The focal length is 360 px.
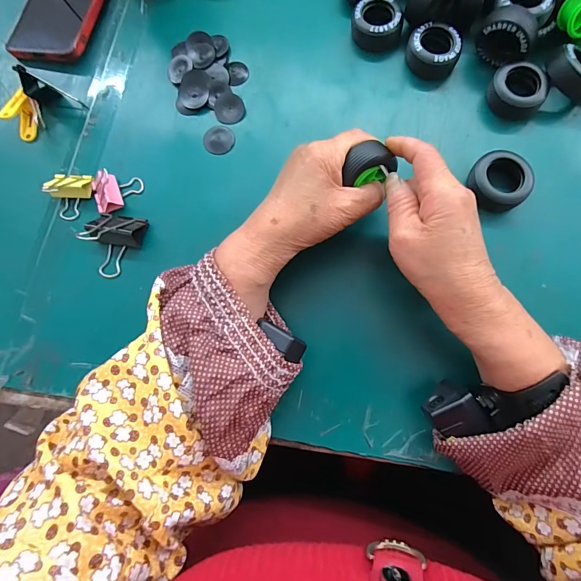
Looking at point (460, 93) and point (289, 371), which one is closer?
point (289, 371)

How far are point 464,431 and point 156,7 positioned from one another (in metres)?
0.479

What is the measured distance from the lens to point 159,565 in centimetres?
22.3

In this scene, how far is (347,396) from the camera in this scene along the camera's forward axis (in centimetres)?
27.9

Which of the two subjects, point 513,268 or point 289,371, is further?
point 513,268

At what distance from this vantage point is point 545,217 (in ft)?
0.900

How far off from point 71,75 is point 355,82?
0.283 meters

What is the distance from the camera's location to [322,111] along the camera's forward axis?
31.6 cm

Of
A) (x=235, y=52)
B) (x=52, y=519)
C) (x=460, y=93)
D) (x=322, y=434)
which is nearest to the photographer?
(x=52, y=519)

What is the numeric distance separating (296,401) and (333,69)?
0.994 feet

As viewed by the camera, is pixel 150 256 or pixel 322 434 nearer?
pixel 322 434

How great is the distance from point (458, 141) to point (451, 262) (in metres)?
0.164

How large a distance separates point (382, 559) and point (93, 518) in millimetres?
148

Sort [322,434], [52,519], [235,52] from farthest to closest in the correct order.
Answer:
[235,52], [322,434], [52,519]

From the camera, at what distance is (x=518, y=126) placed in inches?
11.66

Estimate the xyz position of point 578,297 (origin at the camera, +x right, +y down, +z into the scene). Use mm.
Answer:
(231, 6, 266)

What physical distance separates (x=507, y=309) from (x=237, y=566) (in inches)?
7.83

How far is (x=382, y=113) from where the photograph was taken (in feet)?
1.013

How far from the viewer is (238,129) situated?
12.81 inches

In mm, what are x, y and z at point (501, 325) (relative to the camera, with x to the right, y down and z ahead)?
(125, 20, 202)

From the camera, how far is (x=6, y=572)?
18.1cm

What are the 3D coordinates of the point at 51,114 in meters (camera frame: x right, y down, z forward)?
(-0.228, -0.172, 0.352)

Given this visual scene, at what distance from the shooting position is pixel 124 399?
0.231 meters
